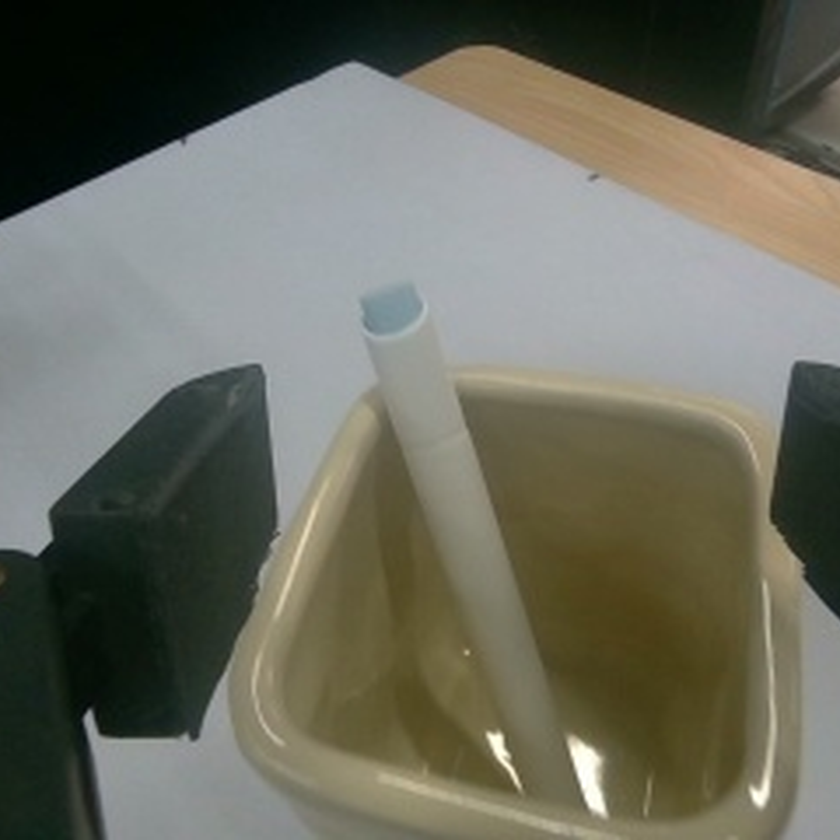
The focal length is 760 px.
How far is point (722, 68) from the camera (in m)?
1.35
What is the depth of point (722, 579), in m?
0.15
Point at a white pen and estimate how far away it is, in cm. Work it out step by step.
Pixel: (467, 540)
Opposite edges: (443, 559), (503, 540)
Size in the image = sqrt((503 - 443)^2 + (559 - 540)^2) = 63 px
Real size: about 1.2 cm
Depth = focal length * real size / size in the image = 760 * 1.2 / 63 = 14.5 cm
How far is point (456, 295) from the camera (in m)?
0.33
